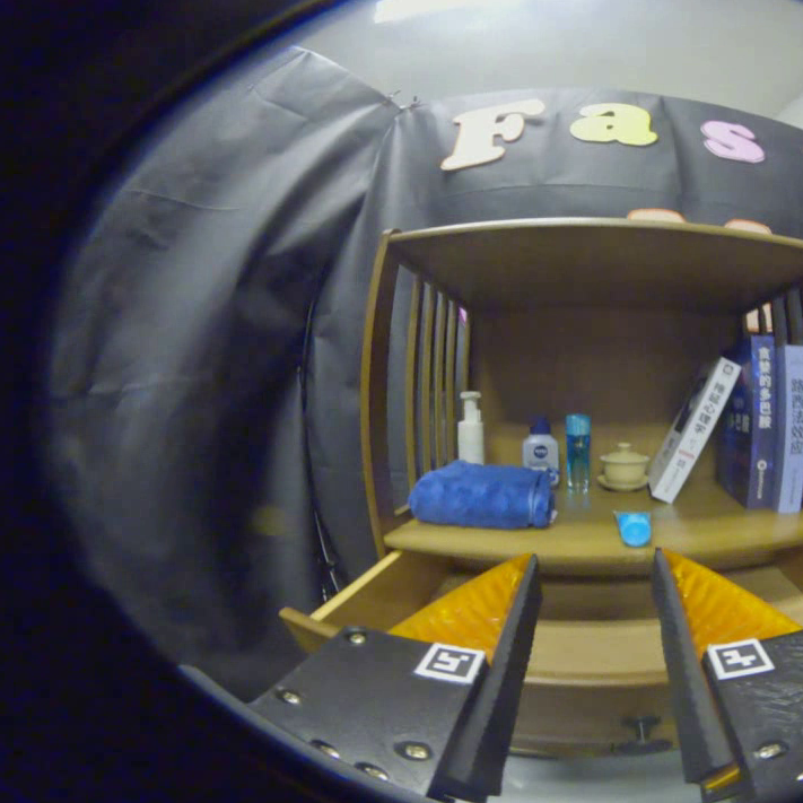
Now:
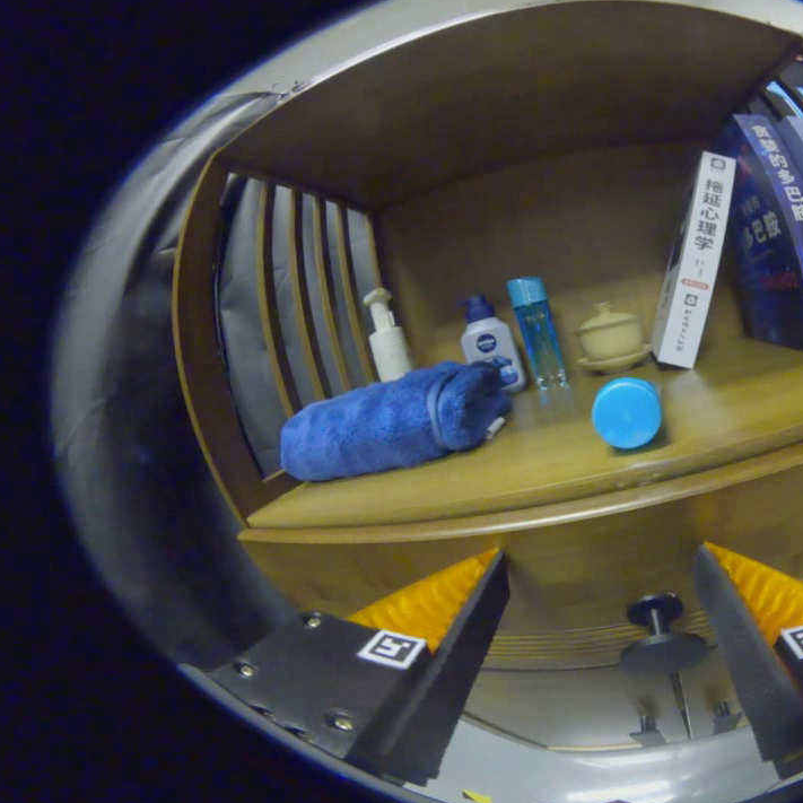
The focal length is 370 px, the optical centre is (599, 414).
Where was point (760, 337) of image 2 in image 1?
[722, 484]
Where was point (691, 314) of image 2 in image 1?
[679, 471]
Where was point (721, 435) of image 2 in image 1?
[682, 547]
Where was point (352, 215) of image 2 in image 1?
[461, 313]
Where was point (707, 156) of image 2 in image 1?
[723, 361]
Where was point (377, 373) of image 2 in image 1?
[458, 449]
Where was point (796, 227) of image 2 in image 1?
[757, 431]
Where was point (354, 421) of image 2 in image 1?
[480, 498]
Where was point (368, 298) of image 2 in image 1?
[466, 395]
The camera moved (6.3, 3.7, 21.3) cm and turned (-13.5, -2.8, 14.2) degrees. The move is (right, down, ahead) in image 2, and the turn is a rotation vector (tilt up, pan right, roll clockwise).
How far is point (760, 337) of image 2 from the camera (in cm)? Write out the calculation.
Same point in image 1: (722, 484)
Lens distortion: too large to triangulate
Depth ≈ 39.2 cm
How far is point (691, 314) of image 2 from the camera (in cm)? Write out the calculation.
Same point in image 1: (679, 471)
Lens distortion: too large to triangulate
Depth ≈ 30.6 cm
